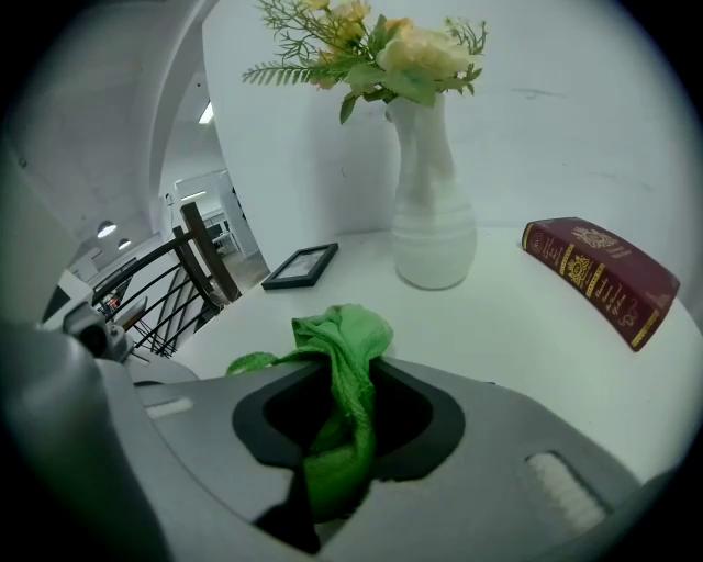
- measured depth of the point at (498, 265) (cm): 18.3
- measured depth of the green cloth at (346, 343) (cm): 9.7
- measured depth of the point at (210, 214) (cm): 337.0
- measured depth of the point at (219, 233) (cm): 395.0
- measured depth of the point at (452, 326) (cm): 13.4
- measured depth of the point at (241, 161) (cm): 48.5
